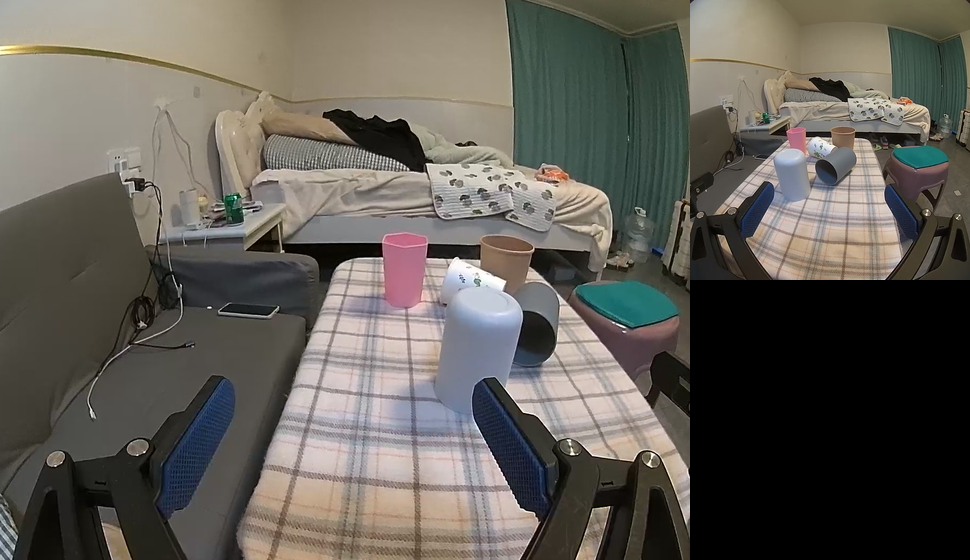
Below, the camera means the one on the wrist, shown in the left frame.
Q: The pink cup @ (x=404, y=269) — depth? No need to be exact.
A: Close to 438 millimetres.
Q: Is the tan cup @ (x=505, y=258) in front of the phone @ (x=249, y=309), as seen from the camera? (Y/N)
A: Y
Q: The grey sofa @ (x=75, y=300) and the light grey cup @ (x=478, y=347): distance? No need to be exact.
A: Around 808 millimetres.
Q: I'd like the distance from the camera to the spot at pixel (x=466, y=207). No need to be exact.
A: It's about 1459 millimetres away.
Q: What's the distance between the phone @ (x=249, y=309) and the tan cup @ (x=505, y=258)? No need to be exact.
A: That's roughly 674 millimetres.
Q: Depth reading at the plaid table @ (x=391, y=484)? No need to be exact.
A: It's about 205 millimetres away.
Q: Which is at less depth: the light grey cup @ (x=478, y=347) or the spot at pixel (x=442, y=161)?
A: The light grey cup @ (x=478, y=347) is closer to the camera.
